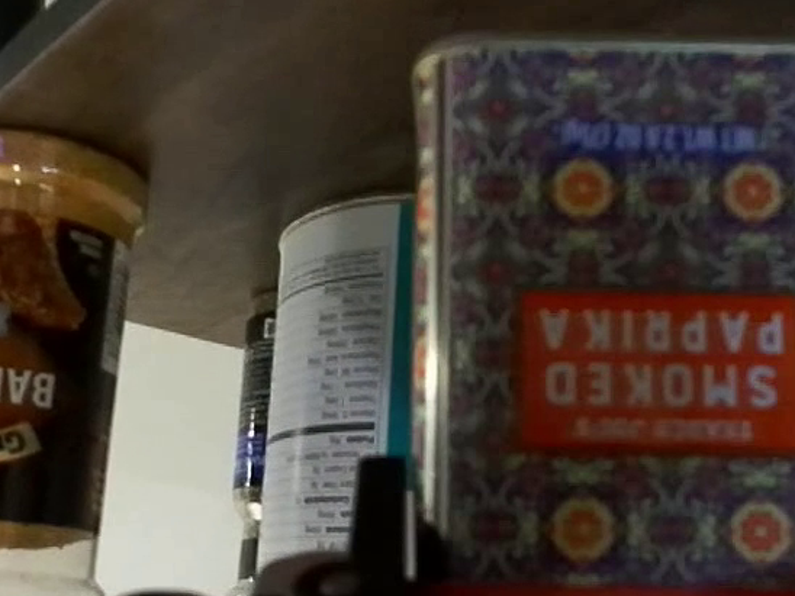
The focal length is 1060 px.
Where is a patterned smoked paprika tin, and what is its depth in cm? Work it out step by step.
Pixel: (662, 239)
Edge pixels: (652, 42), (652, 585)
Size in the image = 585 - 42 = 543 px
True size ≈ 7.1 cm
Distance = focal length · true size / size in the image = 1060 · 7.1 / 543 = 13.9 cm
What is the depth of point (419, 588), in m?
0.132
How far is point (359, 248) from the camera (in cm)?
28.5
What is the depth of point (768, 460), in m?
0.136
